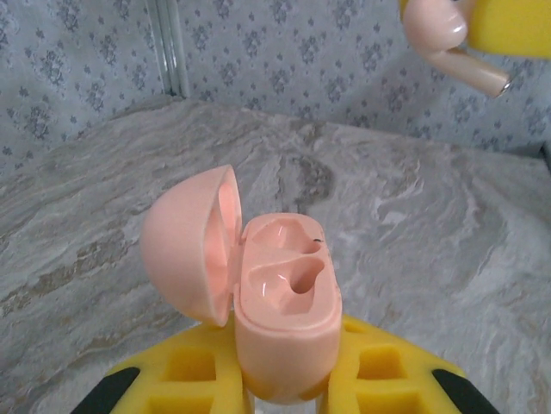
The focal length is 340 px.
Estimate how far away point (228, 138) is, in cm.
54.7
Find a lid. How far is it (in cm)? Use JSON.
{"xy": [190, 236], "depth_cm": 5.7}
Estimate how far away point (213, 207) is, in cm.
6.7
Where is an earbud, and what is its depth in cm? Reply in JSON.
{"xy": [435, 23], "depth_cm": 7.1}
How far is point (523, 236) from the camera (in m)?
0.375
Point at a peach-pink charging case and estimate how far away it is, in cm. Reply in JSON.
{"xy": [274, 267], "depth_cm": 7.2}
